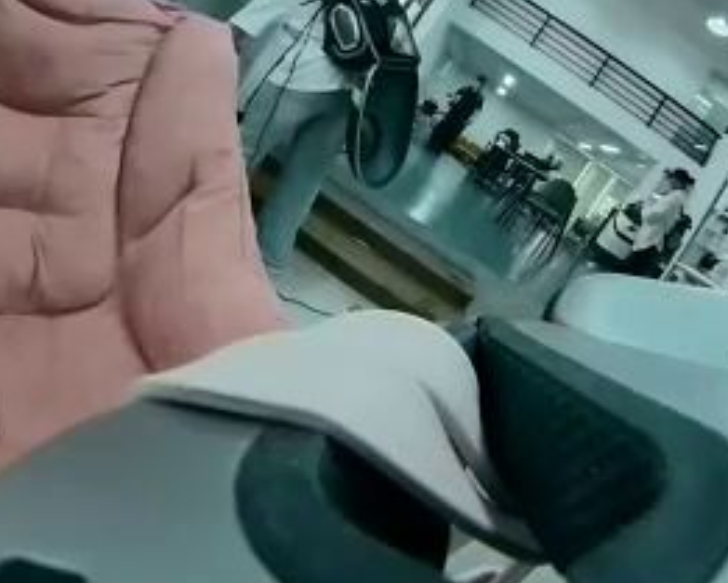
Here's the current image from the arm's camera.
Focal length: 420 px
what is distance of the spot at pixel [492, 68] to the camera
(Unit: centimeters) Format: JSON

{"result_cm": 376.7}

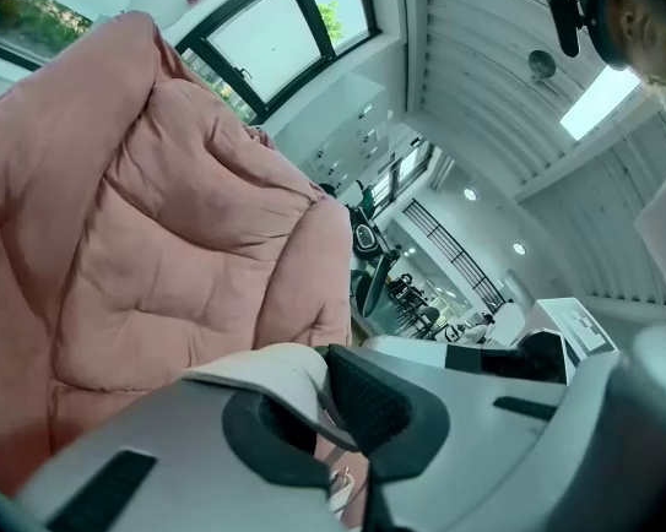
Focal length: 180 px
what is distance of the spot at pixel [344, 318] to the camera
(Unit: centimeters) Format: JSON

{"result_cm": 44.2}

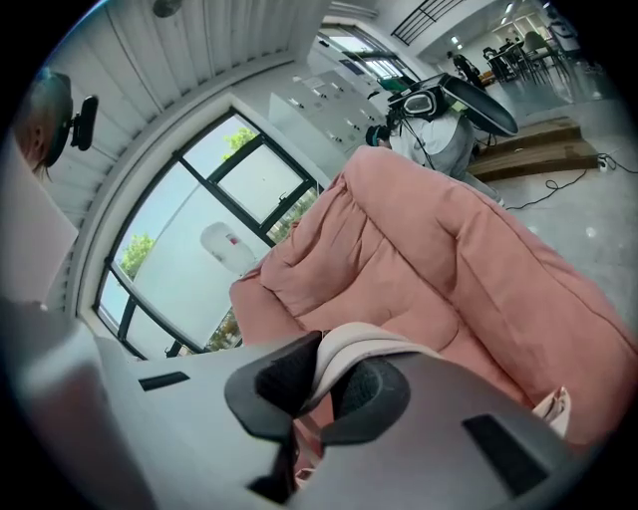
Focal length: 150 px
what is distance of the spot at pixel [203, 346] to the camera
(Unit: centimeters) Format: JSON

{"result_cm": 163.9}

